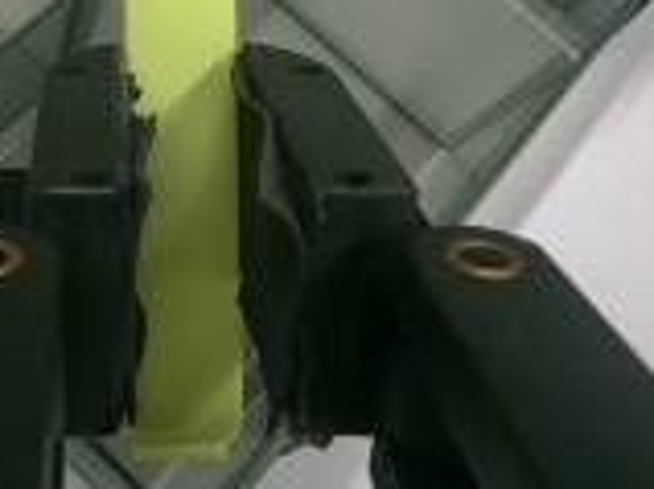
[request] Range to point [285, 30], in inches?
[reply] Maybe 7.2 in.
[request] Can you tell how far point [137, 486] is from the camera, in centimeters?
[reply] It's about 10.4 cm away.
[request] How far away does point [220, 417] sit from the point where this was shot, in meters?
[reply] Close to 0.104 m.
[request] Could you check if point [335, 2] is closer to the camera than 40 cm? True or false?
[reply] true
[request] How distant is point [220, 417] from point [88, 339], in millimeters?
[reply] Best guess: 26 mm.
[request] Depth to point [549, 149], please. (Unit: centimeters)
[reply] Estimated at 20.1 cm.
